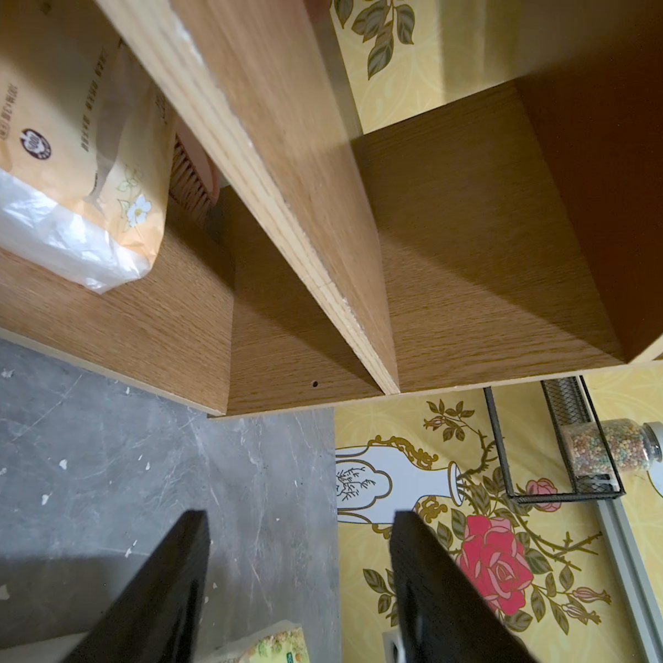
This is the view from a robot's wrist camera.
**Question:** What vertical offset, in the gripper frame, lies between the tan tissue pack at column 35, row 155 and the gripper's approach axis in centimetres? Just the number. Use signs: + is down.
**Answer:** -7.7

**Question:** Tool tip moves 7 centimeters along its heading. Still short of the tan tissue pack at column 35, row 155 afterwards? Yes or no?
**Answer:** Yes

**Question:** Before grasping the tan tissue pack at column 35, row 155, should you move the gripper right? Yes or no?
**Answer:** No

